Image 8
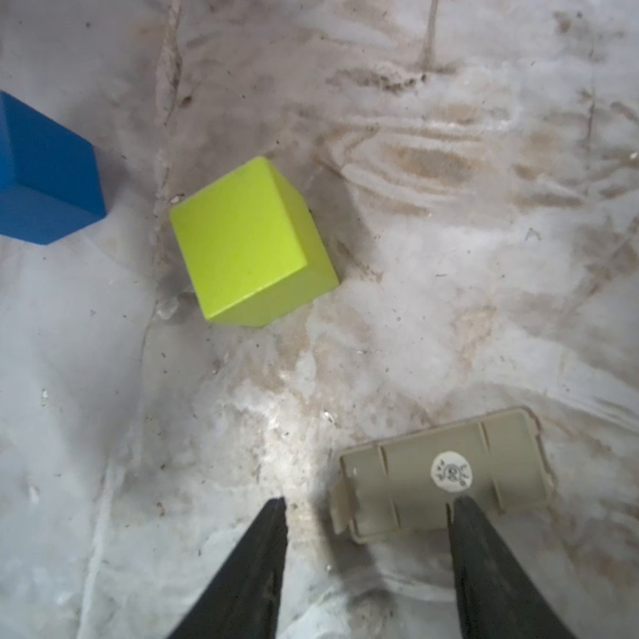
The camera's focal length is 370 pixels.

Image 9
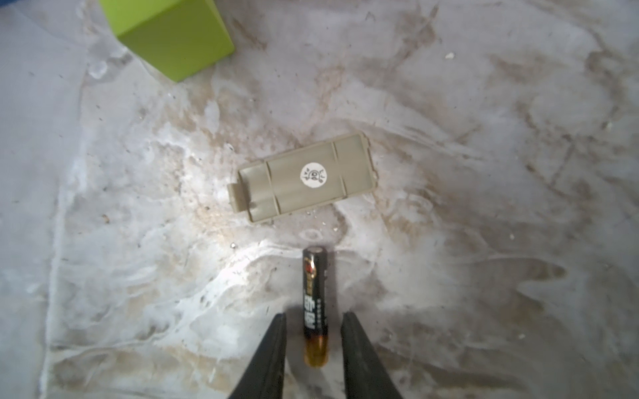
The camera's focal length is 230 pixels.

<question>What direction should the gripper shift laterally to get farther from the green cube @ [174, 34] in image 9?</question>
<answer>Right</answer>
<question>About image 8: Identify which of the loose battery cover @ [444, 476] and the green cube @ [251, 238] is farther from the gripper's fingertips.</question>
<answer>The green cube</answer>
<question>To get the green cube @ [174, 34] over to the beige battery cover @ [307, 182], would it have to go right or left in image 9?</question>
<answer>Right</answer>
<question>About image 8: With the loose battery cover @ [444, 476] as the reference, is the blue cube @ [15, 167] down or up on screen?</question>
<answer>Up</answer>
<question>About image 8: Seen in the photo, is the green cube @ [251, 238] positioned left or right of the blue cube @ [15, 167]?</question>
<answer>Right</answer>
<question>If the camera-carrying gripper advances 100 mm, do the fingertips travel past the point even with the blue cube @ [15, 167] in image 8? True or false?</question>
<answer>True</answer>
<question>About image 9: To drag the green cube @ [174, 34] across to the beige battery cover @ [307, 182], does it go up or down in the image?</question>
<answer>Down</answer>
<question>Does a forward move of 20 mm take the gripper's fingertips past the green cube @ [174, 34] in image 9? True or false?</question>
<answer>False</answer>
